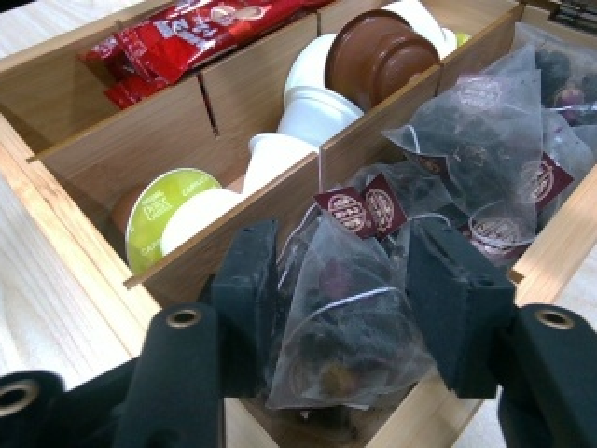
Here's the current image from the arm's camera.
Q: Between point (249, 351) and point (428, 191), how much farther out is the latter?
A: About 65 mm
Q: depth of point (200, 45)
A: About 168 mm
Q: In the actual world, point (249, 351) is how far from point (312, 357)?
A: About 42 mm
Q: Point (2, 109) is further than point (312, 357) by how much?
A: About 73 mm
Q: Are the camera and point (586, 290) separated by more than 400 mm?
A: No
Q: If I'm looking through this camera, how far away is point (178, 322)?
A: About 68 mm
